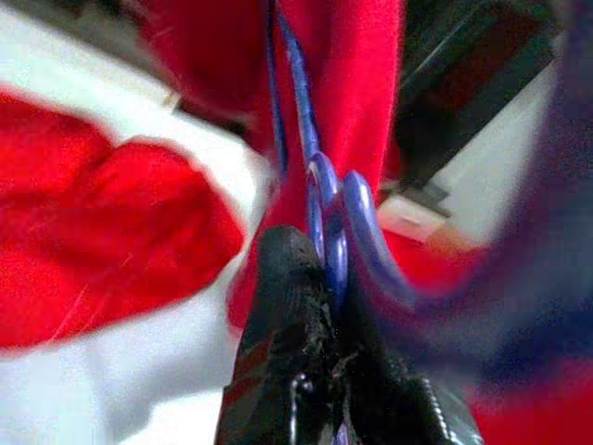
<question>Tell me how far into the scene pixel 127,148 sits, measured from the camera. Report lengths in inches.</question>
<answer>14.1 inches.</answer>
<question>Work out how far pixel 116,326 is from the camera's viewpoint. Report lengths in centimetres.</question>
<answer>26.0 centimetres.</answer>
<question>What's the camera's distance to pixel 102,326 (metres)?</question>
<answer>0.254 metres.</answer>
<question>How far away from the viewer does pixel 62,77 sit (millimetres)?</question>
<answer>442 millimetres.</answer>
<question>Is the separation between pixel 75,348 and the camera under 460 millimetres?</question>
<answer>Yes.</answer>
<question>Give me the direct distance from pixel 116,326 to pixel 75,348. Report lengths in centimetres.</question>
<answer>3.0 centimetres.</answer>
